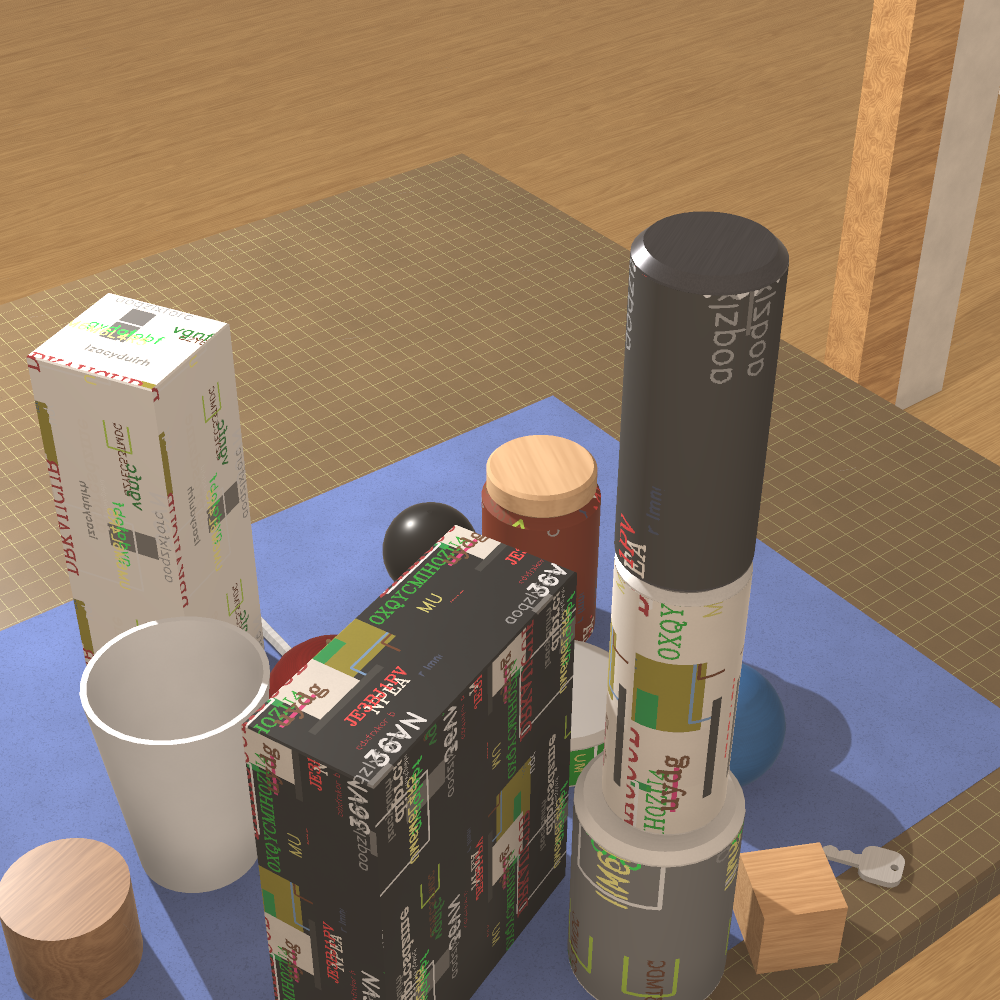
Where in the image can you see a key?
(871,864)

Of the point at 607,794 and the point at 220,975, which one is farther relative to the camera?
the point at 220,975

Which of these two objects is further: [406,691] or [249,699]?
[249,699]

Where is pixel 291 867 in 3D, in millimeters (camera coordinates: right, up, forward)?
(-84, -147, 677)

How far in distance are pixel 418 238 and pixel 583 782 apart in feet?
2.353

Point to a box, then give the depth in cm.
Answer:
(418,780), 64.7 cm

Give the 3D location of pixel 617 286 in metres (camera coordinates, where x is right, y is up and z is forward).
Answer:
(0.090, 0.164, 1.299)

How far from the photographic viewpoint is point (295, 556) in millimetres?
1033

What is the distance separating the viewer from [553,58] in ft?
13.006

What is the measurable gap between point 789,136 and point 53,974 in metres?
3.145

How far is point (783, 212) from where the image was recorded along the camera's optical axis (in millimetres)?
3344

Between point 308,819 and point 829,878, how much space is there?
26.6cm

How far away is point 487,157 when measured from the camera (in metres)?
3.539

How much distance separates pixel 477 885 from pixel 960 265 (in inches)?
84.34

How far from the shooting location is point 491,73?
12.771 feet

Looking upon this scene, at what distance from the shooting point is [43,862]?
77.7cm

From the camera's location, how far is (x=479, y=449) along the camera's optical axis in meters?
1.124

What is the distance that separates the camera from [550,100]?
3.772 m

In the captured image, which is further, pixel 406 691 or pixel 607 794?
pixel 607 794
